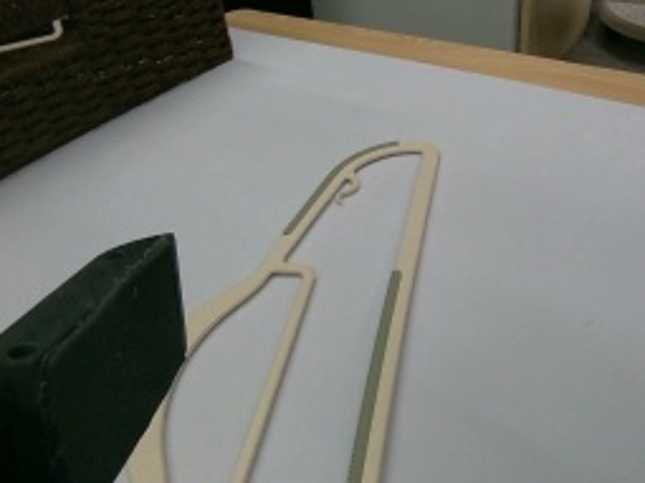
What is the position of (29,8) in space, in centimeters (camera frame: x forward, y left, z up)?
(41.7, 21.4, 17.1)

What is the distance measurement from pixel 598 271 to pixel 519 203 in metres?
0.068

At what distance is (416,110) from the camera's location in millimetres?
434

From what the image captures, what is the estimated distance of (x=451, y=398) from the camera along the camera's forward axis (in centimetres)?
24.1

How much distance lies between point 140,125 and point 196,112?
48mm

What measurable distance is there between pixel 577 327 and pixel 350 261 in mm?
126

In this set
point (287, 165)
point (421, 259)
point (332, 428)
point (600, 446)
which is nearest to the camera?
point (600, 446)

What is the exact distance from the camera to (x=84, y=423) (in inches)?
2.77

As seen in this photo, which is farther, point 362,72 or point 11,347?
point 362,72

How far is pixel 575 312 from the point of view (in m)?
0.261

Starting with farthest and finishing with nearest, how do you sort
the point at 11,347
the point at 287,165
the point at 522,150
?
the point at 287,165
the point at 522,150
the point at 11,347

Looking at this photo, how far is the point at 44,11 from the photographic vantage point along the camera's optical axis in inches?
16.71

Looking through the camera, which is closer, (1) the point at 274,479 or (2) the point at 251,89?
(1) the point at 274,479

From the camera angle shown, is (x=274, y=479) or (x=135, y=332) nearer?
(x=135, y=332)

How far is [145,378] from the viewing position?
85mm

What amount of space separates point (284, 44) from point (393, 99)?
0.186 m

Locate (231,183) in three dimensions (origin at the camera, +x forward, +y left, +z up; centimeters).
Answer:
(39.7, 6.3, 4.2)

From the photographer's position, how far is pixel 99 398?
0.073m

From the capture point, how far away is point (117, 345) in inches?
3.03

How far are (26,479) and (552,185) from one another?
0.329 meters

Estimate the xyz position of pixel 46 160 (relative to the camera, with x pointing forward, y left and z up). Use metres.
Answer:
(0.465, 0.222, 0.066)

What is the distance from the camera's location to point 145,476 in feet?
0.783

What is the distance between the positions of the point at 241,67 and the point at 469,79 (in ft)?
0.746
